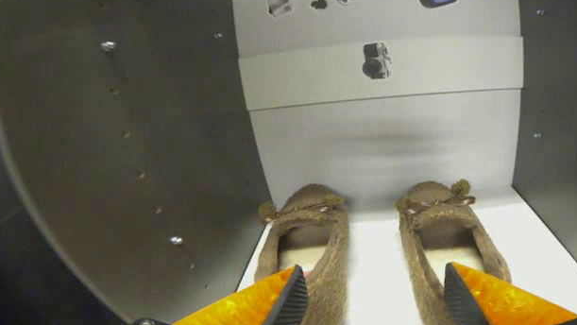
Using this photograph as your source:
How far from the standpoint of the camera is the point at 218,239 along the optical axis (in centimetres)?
28.6

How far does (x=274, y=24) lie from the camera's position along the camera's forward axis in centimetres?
32.2

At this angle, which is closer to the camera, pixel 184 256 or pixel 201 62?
pixel 184 256

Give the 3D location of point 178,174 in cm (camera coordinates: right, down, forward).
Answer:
(-9.0, 1.2, 24.0)

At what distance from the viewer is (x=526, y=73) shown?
0.871ft

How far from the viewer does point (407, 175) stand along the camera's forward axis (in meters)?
0.367

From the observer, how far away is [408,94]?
32.2cm

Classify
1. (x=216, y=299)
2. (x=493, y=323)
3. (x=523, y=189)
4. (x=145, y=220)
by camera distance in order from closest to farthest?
(x=493, y=323) < (x=145, y=220) < (x=216, y=299) < (x=523, y=189)

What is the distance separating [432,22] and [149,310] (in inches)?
15.81

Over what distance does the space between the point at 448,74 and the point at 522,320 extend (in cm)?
31.0

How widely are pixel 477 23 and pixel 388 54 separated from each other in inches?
4.51

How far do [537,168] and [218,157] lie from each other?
35.3cm

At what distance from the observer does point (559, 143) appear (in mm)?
220

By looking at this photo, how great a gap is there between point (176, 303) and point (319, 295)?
11.2cm

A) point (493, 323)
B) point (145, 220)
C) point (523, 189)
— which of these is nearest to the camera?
point (493, 323)

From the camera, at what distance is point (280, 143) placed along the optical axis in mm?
385

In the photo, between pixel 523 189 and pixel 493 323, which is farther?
pixel 523 189

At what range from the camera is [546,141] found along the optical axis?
0.808 ft

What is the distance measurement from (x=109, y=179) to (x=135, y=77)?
80 millimetres

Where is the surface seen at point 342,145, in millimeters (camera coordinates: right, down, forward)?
(64, -23, 368)

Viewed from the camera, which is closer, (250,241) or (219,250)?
(219,250)

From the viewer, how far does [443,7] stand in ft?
0.880

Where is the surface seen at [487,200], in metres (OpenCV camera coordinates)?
(0.251, 0.062, 0.336)
